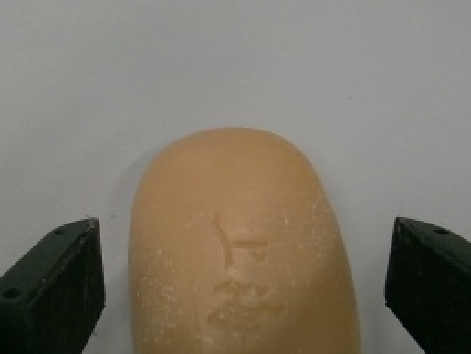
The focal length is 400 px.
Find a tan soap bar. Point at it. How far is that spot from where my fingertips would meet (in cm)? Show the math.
Where the fingertips would meet: pixel (240, 241), depth ~ 11.2 cm
Tan soap bar: pixel (245, 312), depth ~ 9.4 cm
Forward = object depth - fingertip depth = 9.4 - 11.2 = -1.8 cm
Right of the fingertips ~ -0.1 cm
Down from the fingertips ~ 1.6 cm
Distance = sqrt(forward**2 + right**2 + down**2) = sqrt((-1.8)**2 + (-0.1)**2 + 1.6**2) = 2.4 cm
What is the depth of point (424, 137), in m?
0.13
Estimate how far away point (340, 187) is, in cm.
13.0
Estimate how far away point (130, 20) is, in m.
0.15
